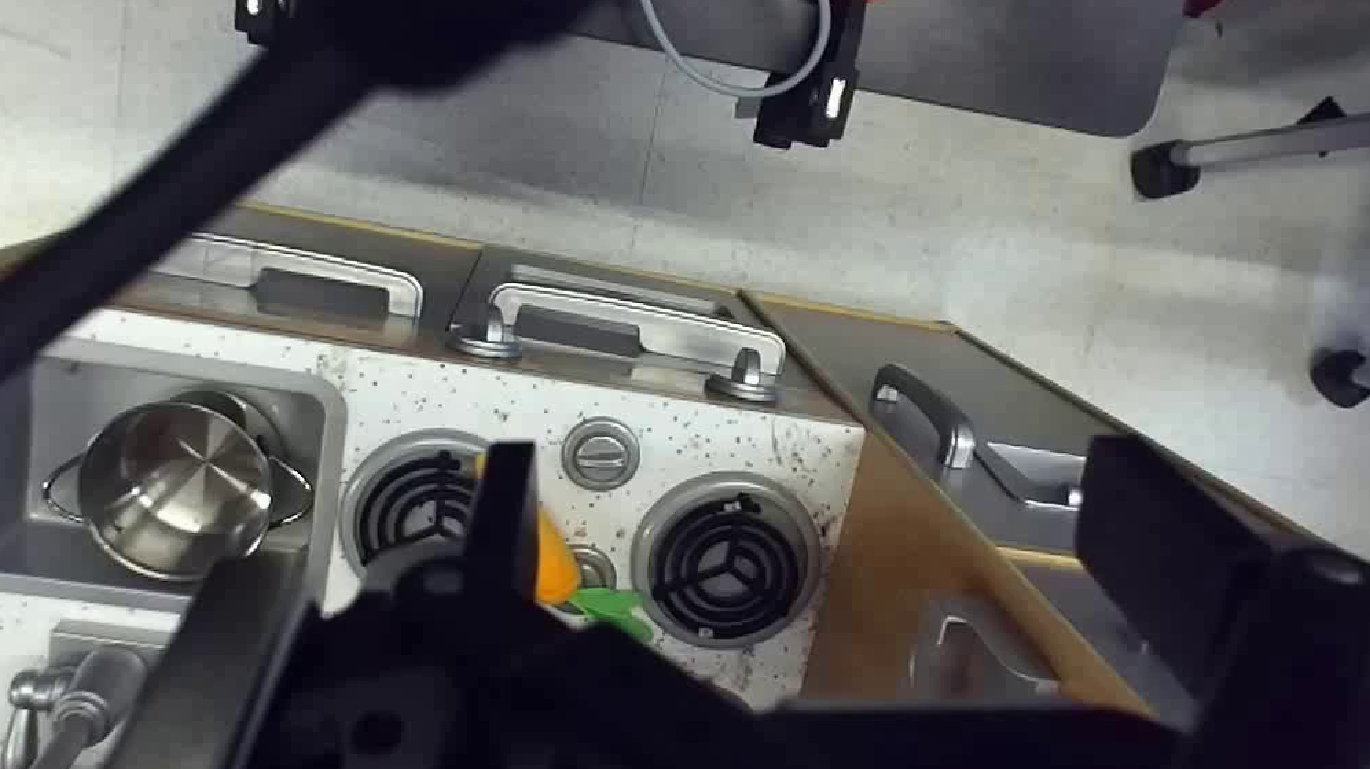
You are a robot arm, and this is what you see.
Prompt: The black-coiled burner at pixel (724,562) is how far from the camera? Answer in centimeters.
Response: The black-coiled burner at pixel (724,562) sits about 68.6 centimeters away.

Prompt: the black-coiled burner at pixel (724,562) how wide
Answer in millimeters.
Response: 106 millimeters

